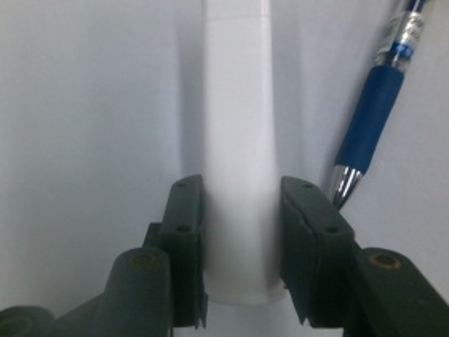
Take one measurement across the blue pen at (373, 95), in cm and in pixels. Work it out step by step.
Real size ≈ 1.1 cm
Edges: (362, 91), (393, 103)
Size in pixels = √((393 − 362)² + (103 − 91)²) = 33 px
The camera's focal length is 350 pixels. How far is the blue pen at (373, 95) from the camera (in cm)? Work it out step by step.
Depth = focal length × real size ÷ size in pixels = 350 × 1.1 ÷ 33 = 11.7 cm
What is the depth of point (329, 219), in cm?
7.5
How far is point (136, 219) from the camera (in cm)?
12.2
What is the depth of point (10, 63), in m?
0.122
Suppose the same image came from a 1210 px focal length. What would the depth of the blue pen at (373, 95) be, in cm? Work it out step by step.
Depth = focal length × real size ÷ size in pixels = 1210 × 1.1 ÷ 33 = 40.3 cm
